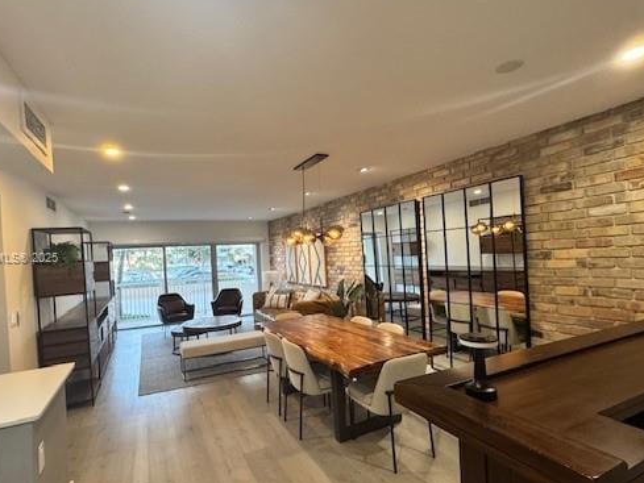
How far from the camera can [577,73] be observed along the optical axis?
92.2 inches

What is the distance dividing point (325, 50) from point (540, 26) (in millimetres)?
1022

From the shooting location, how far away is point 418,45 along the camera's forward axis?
1.88 m

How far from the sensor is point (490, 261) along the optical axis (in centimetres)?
392

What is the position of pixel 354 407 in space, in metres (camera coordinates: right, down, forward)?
(0.30, 1.60, 3.33)

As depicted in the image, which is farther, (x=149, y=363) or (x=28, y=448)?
(x=149, y=363)

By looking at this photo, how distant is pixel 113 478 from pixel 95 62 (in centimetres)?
273

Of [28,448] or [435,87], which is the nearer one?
[28,448]

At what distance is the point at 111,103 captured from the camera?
219 centimetres

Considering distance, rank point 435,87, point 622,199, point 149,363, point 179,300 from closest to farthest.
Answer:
point 435,87 < point 622,199 < point 149,363 < point 179,300

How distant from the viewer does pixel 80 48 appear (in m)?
1.64

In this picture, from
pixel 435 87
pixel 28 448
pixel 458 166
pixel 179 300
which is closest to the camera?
pixel 28 448

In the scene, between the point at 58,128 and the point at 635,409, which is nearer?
the point at 635,409

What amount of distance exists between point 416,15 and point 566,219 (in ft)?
8.20

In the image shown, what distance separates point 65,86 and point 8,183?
6.47 ft

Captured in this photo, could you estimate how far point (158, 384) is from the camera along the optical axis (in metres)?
4.29

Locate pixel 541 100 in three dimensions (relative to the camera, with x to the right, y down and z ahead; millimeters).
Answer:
(1576, -1011, 2738)

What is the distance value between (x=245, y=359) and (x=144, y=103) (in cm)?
408

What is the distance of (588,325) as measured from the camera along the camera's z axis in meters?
3.15

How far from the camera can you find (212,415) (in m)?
3.40

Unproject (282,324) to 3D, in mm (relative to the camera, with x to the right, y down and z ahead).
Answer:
(-512, 1044, 4319)

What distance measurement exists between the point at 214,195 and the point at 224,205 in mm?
1241

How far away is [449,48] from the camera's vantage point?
6.32 ft
